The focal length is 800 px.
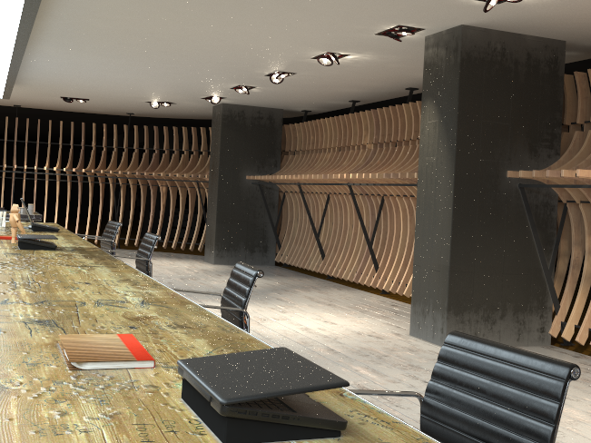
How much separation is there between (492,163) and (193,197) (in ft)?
32.6

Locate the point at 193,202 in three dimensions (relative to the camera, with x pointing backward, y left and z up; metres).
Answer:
(-16.18, 2.03, 0.38)

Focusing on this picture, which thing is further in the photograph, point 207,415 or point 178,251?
point 178,251

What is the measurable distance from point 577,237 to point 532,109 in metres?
1.26

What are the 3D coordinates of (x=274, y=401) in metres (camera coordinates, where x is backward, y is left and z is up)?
(-1.63, 0.04, -0.36)

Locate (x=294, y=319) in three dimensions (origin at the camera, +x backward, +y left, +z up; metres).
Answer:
(-8.11, 0.01, -0.98)

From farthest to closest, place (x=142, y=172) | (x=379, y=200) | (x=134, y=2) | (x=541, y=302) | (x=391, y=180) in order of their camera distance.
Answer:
(x=142, y=172), (x=379, y=200), (x=391, y=180), (x=541, y=302), (x=134, y=2)

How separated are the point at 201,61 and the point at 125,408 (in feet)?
26.9

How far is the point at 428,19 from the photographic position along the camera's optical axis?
22.0 feet

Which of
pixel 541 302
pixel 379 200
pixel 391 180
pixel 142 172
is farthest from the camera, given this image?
pixel 142 172

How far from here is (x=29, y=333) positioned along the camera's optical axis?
2.53 metres

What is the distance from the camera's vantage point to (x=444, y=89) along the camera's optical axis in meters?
7.03

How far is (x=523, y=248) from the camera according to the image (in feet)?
23.4

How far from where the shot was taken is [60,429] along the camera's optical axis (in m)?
1.55

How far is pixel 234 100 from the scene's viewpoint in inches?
525

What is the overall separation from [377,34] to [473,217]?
6.34 ft

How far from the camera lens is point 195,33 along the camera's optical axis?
25.9ft

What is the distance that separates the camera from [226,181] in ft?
45.7

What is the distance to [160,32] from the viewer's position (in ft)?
26.1

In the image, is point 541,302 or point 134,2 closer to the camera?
point 134,2

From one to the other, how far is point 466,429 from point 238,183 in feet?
39.6

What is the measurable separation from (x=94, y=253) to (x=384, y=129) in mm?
6154

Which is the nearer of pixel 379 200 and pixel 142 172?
pixel 379 200
